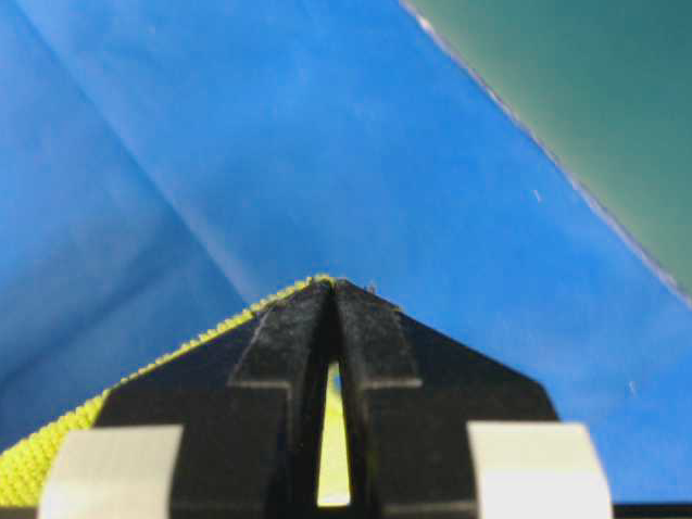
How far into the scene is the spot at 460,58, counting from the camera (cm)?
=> 37.1 cm.
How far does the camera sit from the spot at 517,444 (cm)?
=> 7.7 cm.
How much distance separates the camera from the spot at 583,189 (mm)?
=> 350 mm.
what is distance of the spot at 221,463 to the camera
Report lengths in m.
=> 0.077 m.
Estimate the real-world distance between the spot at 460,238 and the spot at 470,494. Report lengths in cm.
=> 26.8 cm.
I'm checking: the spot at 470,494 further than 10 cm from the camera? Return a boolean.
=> False
